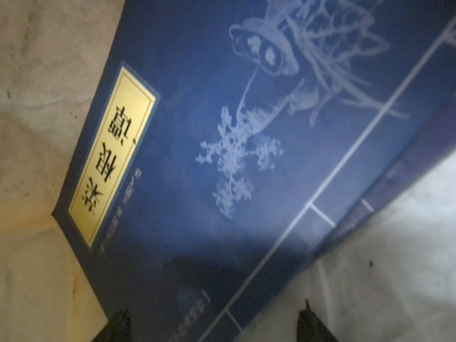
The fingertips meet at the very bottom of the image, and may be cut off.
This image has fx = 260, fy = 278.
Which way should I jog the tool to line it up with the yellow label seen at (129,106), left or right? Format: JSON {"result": "left"}
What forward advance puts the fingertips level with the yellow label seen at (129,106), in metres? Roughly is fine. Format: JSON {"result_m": 0.07}
